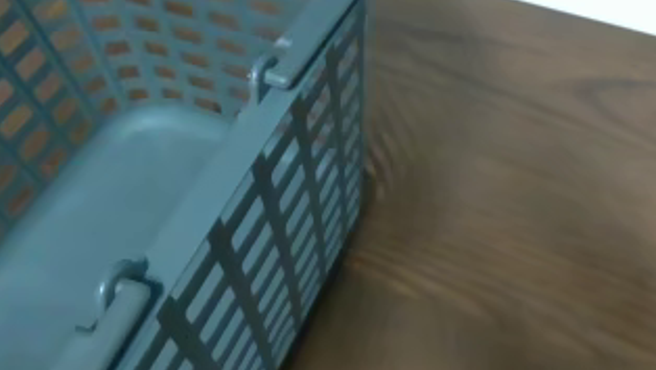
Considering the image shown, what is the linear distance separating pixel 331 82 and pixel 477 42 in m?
0.349

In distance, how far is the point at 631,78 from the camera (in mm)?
601

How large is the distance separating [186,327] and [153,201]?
0.938ft

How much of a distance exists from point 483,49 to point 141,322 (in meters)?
0.505

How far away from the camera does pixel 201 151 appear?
578mm

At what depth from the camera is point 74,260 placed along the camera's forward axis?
0.536 meters

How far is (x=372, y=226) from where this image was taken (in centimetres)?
54.6

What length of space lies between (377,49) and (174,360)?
0.440m

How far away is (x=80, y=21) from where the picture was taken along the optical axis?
520 millimetres

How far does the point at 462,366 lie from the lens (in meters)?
0.469

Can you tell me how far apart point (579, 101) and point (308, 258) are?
0.320 m

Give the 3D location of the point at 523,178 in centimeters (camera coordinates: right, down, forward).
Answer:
(16.3, -0.6, 55.2)

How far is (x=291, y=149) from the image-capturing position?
328 mm

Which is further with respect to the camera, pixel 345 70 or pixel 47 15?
pixel 47 15

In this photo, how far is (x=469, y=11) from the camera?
2.218ft

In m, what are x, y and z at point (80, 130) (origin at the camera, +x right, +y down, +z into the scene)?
(-0.185, -0.041, 0.570)

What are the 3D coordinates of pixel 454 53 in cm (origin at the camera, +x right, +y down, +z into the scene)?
(12.2, -12.6, 64.5)

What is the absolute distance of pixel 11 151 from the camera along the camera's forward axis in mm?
517

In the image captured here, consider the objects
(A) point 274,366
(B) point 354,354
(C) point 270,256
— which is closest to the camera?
(C) point 270,256

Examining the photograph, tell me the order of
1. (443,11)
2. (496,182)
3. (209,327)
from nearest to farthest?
1. (209,327)
2. (496,182)
3. (443,11)

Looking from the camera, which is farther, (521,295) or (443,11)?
(443,11)

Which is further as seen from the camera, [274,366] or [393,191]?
[393,191]

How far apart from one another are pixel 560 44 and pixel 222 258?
0.467 m
